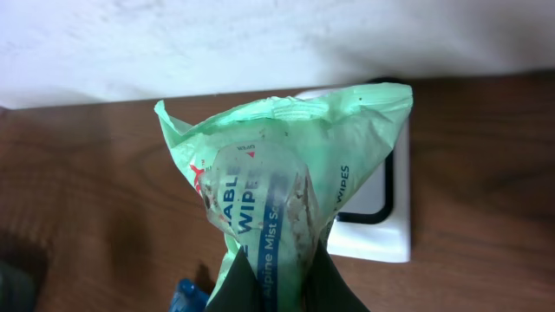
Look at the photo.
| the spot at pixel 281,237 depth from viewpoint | 7.0 centimeters |
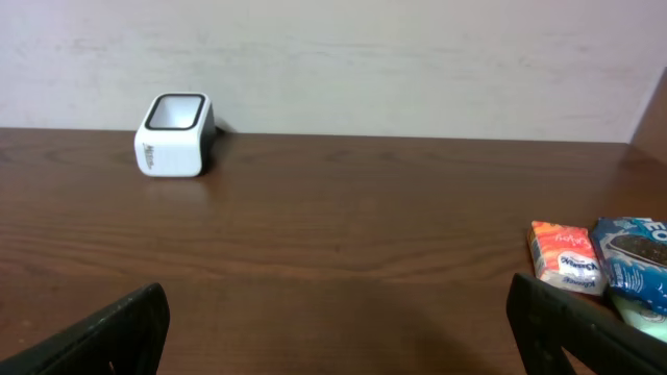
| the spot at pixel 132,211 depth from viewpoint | 40.7 centimeters |
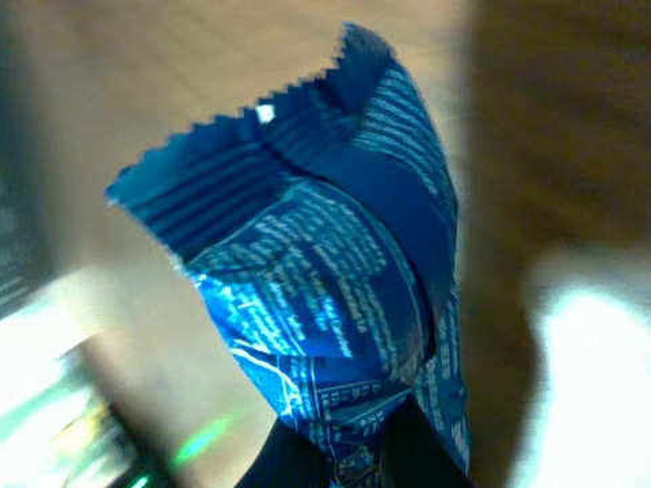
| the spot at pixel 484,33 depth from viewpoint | 8.7 centimeters |
